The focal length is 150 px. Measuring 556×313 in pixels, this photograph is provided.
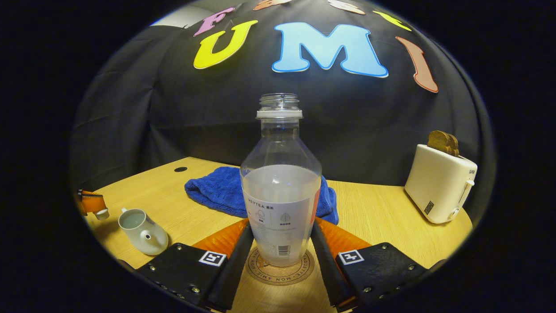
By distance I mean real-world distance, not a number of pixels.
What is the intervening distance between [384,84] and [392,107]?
8.2cm

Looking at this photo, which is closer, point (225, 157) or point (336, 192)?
point (336, 192)

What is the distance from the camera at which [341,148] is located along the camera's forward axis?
1.274 feet

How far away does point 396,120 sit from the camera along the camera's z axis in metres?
0.29

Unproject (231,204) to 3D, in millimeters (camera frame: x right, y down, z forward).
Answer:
(-95, 109, 265)

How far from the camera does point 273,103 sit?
0.09m

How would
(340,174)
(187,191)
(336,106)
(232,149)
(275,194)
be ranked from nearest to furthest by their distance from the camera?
(275,194)
(187,191)
(336,106)
(340,174)
(232,149)

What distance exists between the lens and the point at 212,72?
1.507ft

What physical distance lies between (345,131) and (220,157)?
49.1 centimetres

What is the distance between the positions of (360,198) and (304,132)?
0.879 ft

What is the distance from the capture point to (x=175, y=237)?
0.16 meters

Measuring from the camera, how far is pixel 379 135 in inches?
13.04

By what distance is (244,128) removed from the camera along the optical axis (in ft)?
1.59

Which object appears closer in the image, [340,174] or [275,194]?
[275,194]

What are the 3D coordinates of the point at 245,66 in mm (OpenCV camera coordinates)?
(-120, -368, 406)

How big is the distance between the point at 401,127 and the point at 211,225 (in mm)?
552

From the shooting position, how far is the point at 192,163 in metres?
0.60

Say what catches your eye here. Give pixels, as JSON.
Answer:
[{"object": "clear plastic water bottle", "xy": [280, 191]}]
